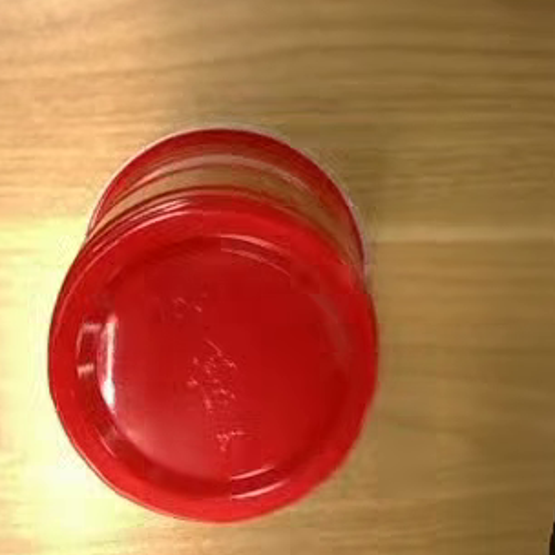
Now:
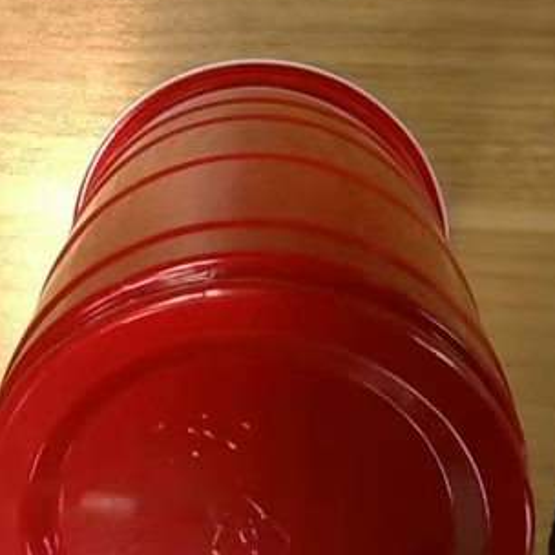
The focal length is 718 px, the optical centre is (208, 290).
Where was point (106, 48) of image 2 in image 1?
[105, 123]
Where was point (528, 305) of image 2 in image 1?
[433, 299]
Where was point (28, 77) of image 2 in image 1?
[48, 146]
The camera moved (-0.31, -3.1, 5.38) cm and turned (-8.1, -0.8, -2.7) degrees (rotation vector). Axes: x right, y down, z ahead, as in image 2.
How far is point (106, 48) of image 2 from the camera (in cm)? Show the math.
Same point in image 1: (105, 123)
Lens distortion: small
Corrected for the turn = (105, 123) rotated by (8.1, 0.8, 2.7) degrees = (122, 7)
Disparity in y = 7 - 48 = -41 px
Pixels from centre = 7 - 290 = -283 px
Depth = (focal length * move down - pixels from centre * move ahead) / disparity = (718 * (-3.1) - (-283) * 5.38) / (-41) = (-2225.8 - (-1522.54)) / (-41) = -703.26 / (-41) = 17.2 cm
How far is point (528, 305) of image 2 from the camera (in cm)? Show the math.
Same point in image 1: (433, 299)
Lens distortion: small
Corrected for the turn = (433, 299) rotated by (8.1, 0.8, 2.7) degrees = (447, 208)
Disparity in y = 208 - 305 = -97 px
Pixels from centre = 208 - 290 = -82 px
Depth = (focal length * move down - pixels from centre * move ahead) / disparity = (718 * (-3.1) - (-82) * 5.38) / (-97) = (-2225.8 - (-441.16)) / (-97) = -1784.64 / (-97) = 18.4 cm
